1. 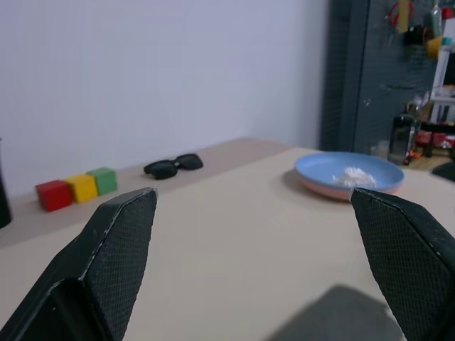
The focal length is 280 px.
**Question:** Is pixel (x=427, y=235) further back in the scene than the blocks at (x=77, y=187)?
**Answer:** No

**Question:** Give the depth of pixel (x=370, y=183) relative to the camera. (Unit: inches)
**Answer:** 19

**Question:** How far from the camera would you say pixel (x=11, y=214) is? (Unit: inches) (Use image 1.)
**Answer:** 18

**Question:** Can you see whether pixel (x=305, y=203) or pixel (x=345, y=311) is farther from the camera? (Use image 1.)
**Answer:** pixel (x=305, y=203)

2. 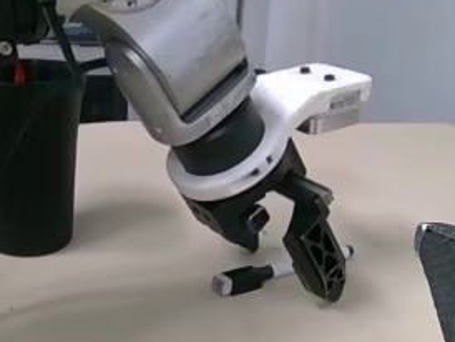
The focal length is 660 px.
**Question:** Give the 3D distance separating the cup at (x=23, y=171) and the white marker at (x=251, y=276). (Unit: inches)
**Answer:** 6

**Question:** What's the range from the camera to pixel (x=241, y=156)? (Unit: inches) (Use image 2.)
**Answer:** 14

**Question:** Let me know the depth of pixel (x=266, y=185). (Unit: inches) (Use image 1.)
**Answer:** 21

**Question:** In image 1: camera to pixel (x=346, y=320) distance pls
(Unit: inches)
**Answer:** 9

